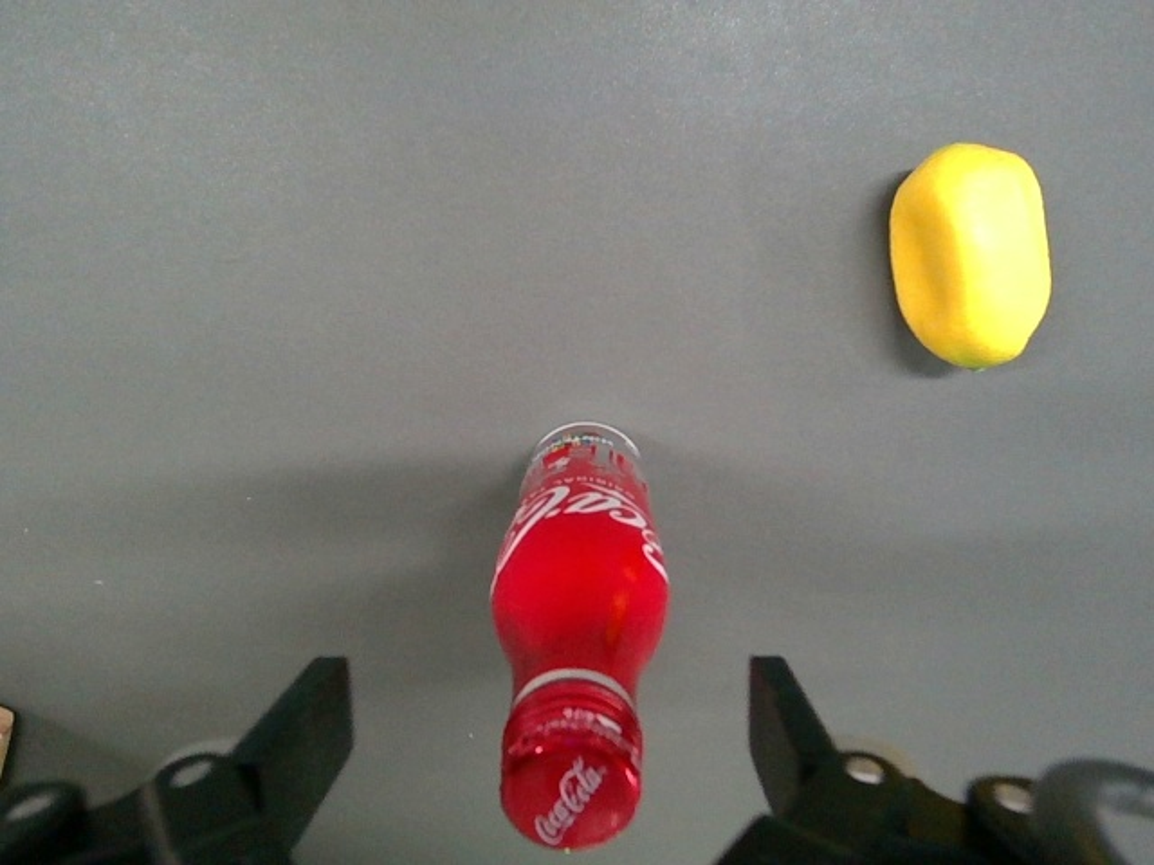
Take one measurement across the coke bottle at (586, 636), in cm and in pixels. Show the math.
Actual span ≈ 4.0 cm
Edge pixels: (498, 636), (659, 636)
Span in pixels = 659 − 498 = 161 px
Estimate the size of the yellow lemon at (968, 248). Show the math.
Actual span ≈ 8.6 cm
Edge pixels: (956, 145), (983, 367)
Span in pixels = √((983 − 956)² + (367 − 145)²) = 224 px
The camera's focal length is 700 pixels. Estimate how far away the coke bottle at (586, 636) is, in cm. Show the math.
Depth = focal length × actual span / span in pixels = 700 × 4.0 / 161 = 17.4 cm
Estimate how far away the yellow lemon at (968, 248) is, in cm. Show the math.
Depth = focal length × actual span / span in pixels = 700 × 8.6 / 224 = 26.9 cm
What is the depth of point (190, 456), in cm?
30.1
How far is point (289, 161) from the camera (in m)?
0.273
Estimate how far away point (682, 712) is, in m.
0.337
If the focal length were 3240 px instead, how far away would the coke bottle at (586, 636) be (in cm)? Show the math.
Depth = focal length × actual span / span in pixels = 3240 × 4.0 / 161 = 80.5 cm
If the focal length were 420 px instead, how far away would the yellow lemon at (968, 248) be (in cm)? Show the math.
Depth = focal length × actual span / span in pixels = 420 × 8.6 / 224 = 16.1 cm
